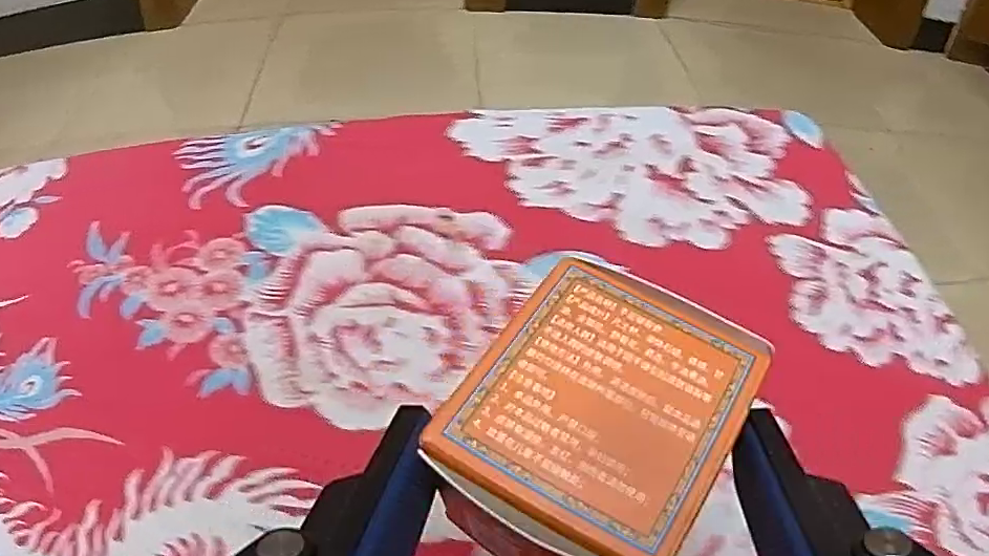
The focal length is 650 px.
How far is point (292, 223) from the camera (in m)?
0.259
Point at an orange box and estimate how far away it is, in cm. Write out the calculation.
Pixel: (578, 452)
Endpoints: (472, 369), (707, 490)
Size in the image = sqrt((707 - 472)^2 + (490 - 369)^2) = 264 px
True size ≈ 4.3 cm
Distance from the camera = focal length * true size / size in the image = 650 * 4.3 / 264 = 10.6 cm
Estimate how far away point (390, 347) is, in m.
0.226
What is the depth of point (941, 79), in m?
1.797
